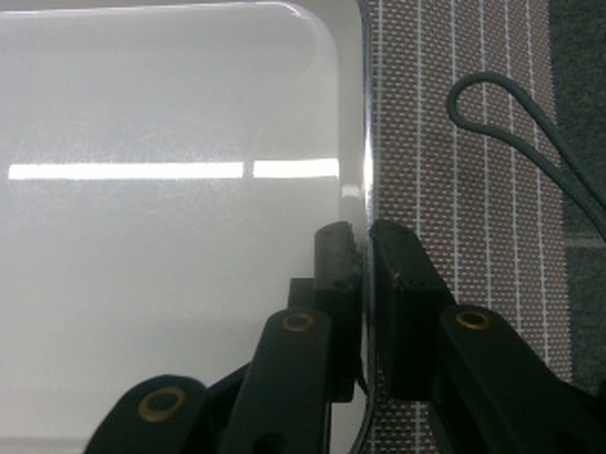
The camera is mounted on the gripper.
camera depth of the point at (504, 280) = 0.128 m
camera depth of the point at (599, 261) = 0.723 m
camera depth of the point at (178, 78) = 0.139 m
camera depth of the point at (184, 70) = 0.140 m
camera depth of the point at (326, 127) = 0.134 m
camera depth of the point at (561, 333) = 0.135 m
